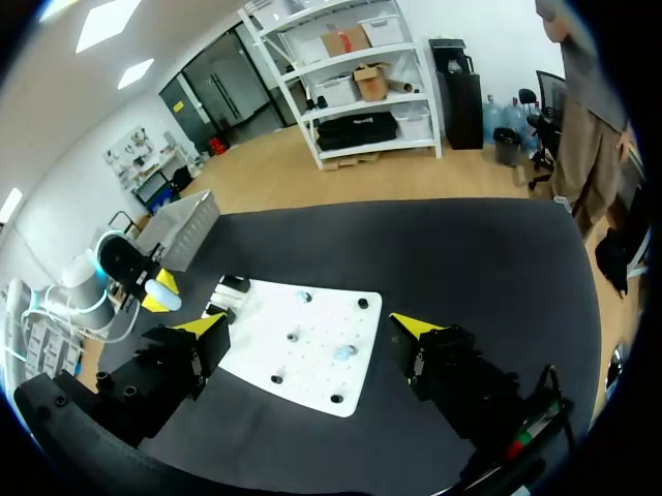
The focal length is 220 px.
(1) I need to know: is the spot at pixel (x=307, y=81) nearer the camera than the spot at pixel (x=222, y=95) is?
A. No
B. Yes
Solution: B.
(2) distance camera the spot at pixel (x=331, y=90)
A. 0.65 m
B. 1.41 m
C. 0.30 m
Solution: B.
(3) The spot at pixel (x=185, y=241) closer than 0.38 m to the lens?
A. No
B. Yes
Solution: A.
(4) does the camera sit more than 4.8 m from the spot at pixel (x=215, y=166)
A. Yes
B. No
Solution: B.
